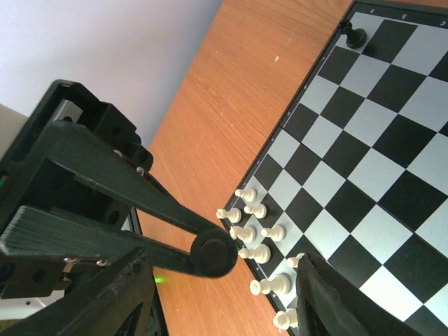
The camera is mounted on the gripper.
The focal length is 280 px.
need to line the fingers up with the board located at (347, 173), which way, left or right? -> right
What is the remaining forward travel for the fingers to reach the board? -> Estimated 135mm.
